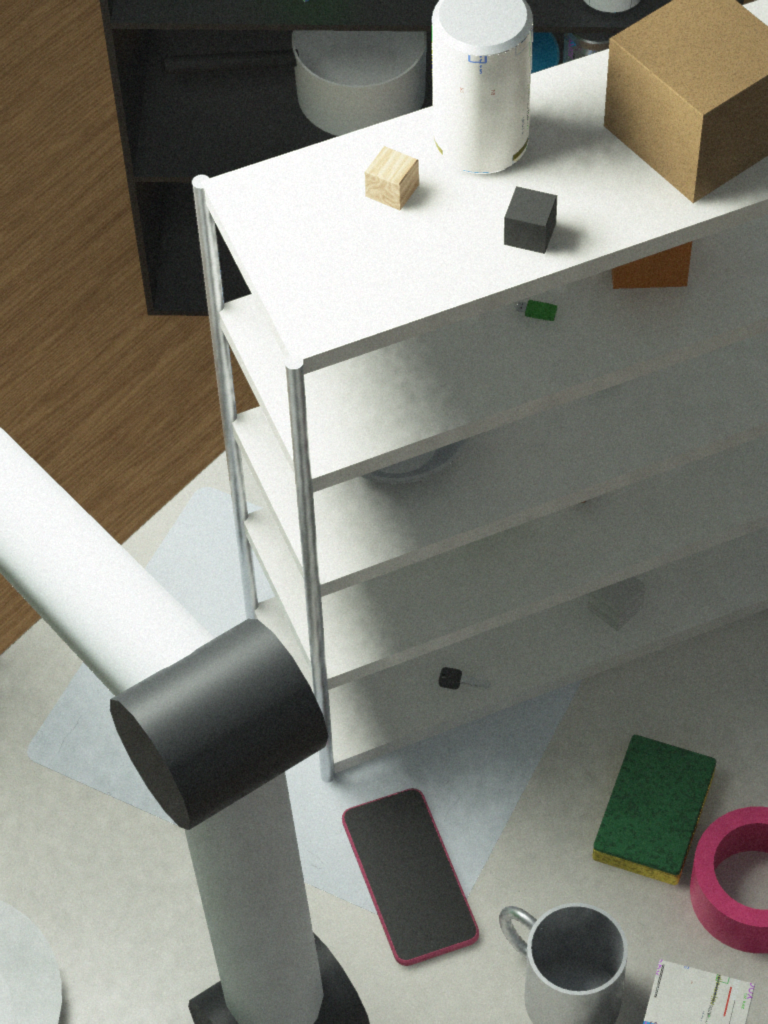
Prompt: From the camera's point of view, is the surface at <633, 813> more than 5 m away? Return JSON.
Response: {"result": false}

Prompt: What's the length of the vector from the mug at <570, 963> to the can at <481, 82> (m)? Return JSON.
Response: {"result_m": 0.73}

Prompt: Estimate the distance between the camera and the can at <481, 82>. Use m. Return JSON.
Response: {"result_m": 1.69}

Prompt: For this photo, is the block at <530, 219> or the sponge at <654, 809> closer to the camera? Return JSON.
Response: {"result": "block"}

